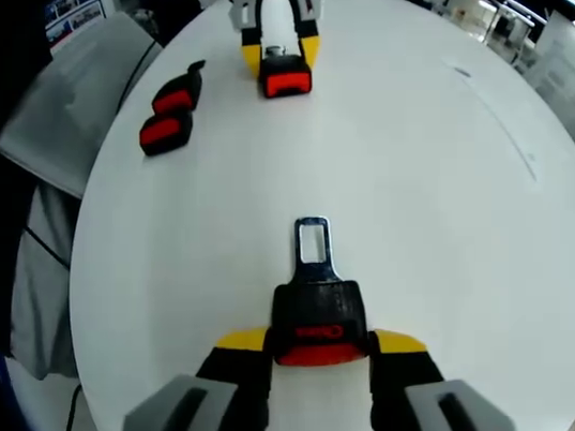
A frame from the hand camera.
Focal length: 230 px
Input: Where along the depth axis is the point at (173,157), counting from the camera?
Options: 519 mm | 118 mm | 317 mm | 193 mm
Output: 193 mm
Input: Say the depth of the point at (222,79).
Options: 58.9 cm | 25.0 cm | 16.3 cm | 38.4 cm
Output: 25.0 cm
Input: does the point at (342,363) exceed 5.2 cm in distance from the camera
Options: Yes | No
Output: Yes
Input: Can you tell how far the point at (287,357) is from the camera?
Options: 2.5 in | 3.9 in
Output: 3.9 in
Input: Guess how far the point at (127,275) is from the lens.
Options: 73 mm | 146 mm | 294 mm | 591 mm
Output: 146 mm
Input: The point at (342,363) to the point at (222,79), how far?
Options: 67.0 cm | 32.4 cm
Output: 32.4 cm
